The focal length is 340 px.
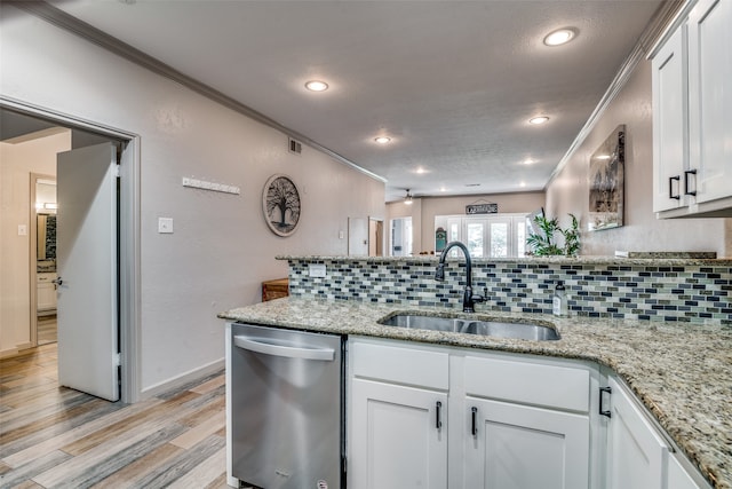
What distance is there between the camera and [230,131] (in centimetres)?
331

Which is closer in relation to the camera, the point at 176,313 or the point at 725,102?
the point at 725,102

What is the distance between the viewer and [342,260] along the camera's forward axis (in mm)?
2104

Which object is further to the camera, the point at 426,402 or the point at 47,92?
the point at 47,92

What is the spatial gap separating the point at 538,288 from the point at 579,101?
247 cm

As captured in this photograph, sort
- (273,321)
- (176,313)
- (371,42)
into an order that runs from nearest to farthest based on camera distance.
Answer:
(273,321) → (371,42) → (176,313)

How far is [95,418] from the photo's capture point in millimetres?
2277

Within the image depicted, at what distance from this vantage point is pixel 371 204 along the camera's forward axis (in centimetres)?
669

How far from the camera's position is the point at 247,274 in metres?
3.51

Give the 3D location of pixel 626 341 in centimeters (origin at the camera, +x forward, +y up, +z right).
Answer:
(124, -35, 94)

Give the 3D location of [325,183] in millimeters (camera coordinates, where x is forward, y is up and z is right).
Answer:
(5027, 888, -595)

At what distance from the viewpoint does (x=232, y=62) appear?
2572 mm

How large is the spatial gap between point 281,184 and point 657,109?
342 cm

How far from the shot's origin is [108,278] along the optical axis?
2.50 metres

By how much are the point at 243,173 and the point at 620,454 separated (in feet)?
11.2

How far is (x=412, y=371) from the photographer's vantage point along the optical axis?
134 centimetres

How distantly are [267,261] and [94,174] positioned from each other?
5.54 feet

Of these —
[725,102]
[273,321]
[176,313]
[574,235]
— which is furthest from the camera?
[574,235]

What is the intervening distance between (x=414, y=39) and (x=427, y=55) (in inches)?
9.1

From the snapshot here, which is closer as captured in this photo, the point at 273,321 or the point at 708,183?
the point at 708,183

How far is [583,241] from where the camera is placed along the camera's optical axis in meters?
4.18

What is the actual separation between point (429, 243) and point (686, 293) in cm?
811

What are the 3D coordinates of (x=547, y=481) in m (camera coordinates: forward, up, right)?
(1.16, -0.80, 0.61)
